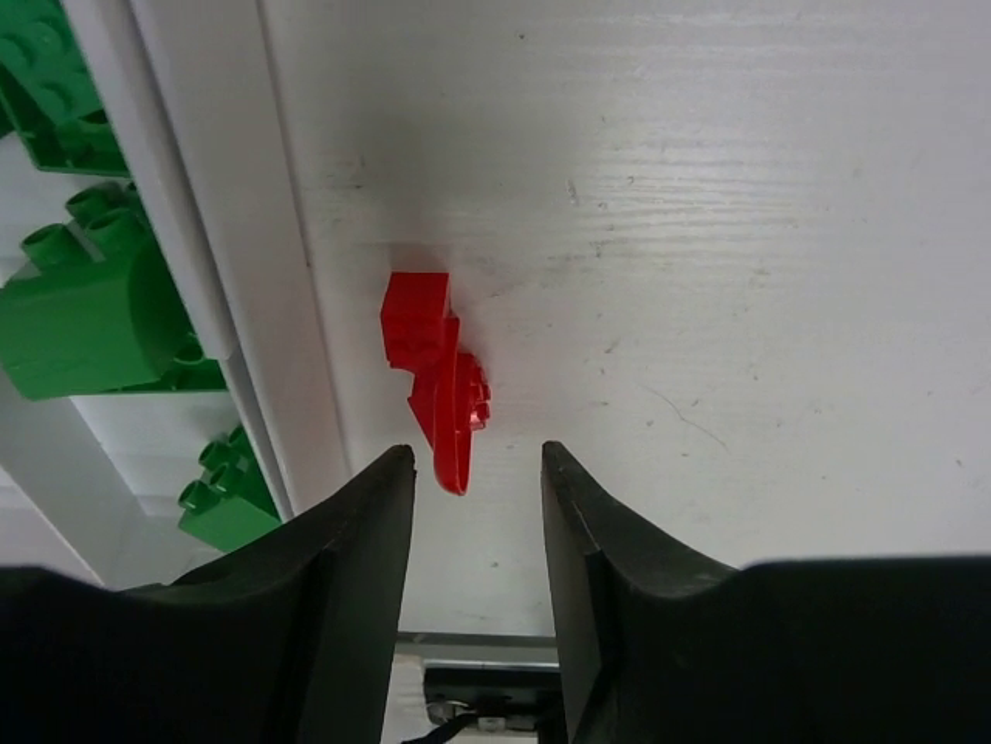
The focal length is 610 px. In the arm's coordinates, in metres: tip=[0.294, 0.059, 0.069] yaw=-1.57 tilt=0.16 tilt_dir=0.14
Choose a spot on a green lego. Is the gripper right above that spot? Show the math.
Green lego: pixel (50, 99)
Spot straight below the gripper: (483, 343)
Offset right in the image ≈ -0.070 m
Offset up in the image ≈ 0.082 m
Image right, in the arm's axes = (cos(yaw), sin(yaw)) = (cos(-1.57), sin(-1.57)) = (0.001, -1.000)
Image up, in the arm's axes = (-sin(yaw), cos(yaw)) = (1.000, 0.001)
Move = offset right × image right + offset up × image up = -0.070 × (0.001, -1.000) + 0.082 × (1.000, 0.001) = (0.082, 0.070) m
Target = tip + move = (0.294, 0.059) + (0.082, 0.070) = (0.376, 0.129) m
Length of the move = √(0.082² + 0.070²) = 0.108 m
Lined up (within 0.02 m)? 0.108 ≥ 0.02, so no
